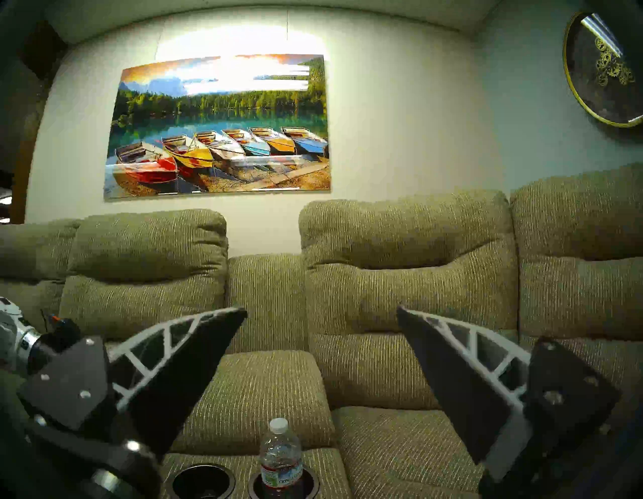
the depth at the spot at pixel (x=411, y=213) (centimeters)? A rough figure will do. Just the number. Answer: 78
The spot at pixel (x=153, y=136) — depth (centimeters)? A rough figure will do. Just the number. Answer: 114
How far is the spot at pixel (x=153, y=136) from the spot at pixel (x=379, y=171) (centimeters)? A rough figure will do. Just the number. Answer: 120
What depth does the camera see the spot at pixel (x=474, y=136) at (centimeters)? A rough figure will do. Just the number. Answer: 137
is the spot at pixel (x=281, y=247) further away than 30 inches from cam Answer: Yes.
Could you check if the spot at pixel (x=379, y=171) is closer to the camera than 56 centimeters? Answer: No.
